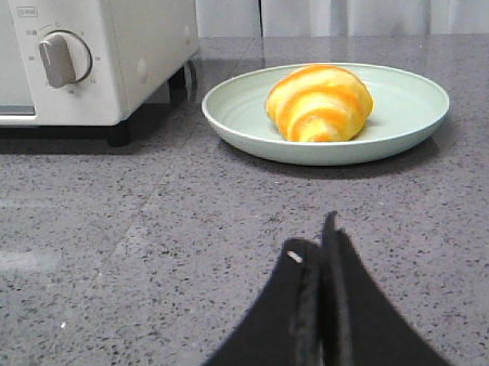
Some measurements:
Operator: side-to-side offset of the plate at pixel x=409, y=112 from fingertips
Use inches.
Robot: I'd say 3.2 inches right.
Operator: How deep is the plate at pixel x=409, y=112 relative to the fingertips, in the gripper's pointing direction? Use inches.
Robot: 13.1 inches.
